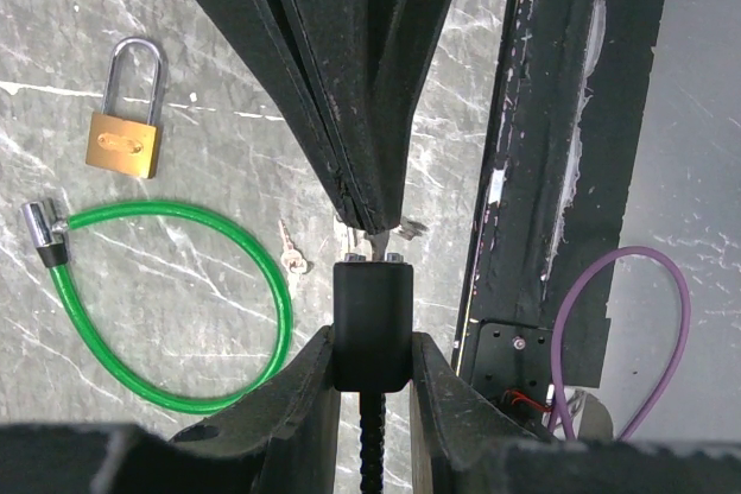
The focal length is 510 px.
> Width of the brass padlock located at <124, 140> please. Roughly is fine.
2 inches
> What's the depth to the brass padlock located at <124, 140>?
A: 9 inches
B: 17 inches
B
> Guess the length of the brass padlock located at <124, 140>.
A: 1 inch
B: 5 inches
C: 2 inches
B
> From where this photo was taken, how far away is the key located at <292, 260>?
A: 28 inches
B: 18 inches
B
